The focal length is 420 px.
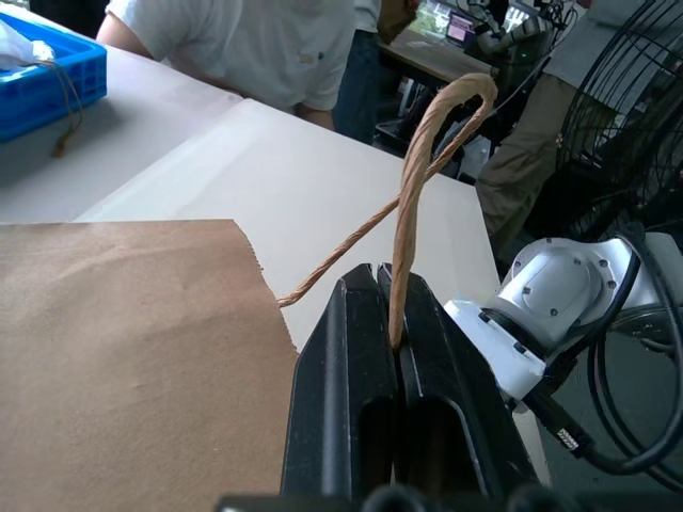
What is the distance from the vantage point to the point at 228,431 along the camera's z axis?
212mm

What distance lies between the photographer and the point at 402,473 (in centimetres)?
6.4

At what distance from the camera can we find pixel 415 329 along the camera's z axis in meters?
0.069

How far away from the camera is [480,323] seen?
0.239m

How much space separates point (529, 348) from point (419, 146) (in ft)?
0.699

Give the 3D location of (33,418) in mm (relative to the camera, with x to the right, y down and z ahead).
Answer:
(-139, 72, 189)

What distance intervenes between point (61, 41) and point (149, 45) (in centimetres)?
25.3

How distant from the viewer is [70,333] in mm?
227

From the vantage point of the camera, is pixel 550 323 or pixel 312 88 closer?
pixel 550 323

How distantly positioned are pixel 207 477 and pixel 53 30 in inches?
19.10

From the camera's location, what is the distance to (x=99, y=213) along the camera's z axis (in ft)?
1.087

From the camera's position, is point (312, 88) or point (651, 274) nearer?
point (651, 274)

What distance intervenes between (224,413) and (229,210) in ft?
0.745

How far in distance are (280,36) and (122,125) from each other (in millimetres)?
460

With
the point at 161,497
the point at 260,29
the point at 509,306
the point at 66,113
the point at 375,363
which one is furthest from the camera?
the point at 260,29

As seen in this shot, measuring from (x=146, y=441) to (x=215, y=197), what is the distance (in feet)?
0.842

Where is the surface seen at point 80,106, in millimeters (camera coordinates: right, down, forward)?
(-270, -160, 434)

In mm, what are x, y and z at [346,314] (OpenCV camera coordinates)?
(1, 9, 71)

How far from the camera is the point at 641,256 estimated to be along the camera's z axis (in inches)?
9.55

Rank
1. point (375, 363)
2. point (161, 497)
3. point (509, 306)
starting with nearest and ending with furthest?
point (375, 363), point (161, 497), point (509, 306)

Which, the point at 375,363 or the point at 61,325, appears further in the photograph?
the point at 61,325

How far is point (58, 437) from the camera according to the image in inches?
7.39

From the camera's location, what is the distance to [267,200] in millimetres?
438
